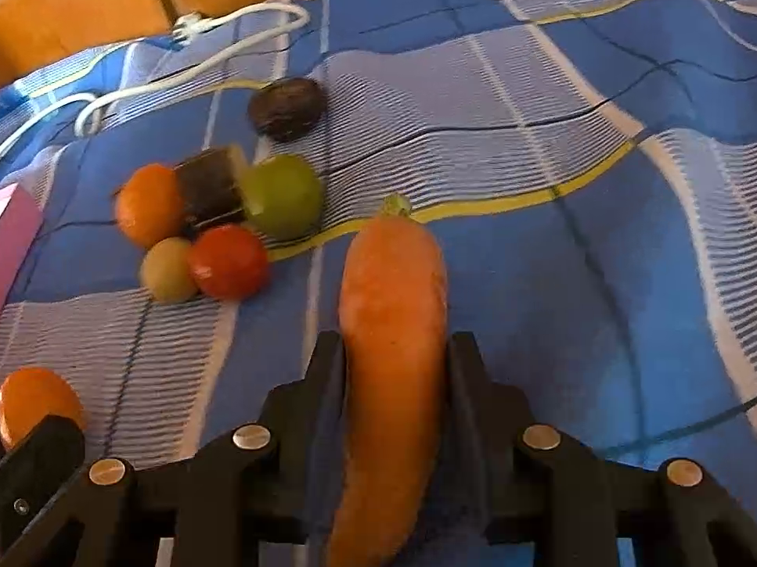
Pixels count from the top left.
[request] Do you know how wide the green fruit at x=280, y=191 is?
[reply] About 1.2 inches
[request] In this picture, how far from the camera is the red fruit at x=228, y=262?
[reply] About 6.5 inches
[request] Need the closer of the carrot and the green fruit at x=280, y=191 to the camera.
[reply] The carrot
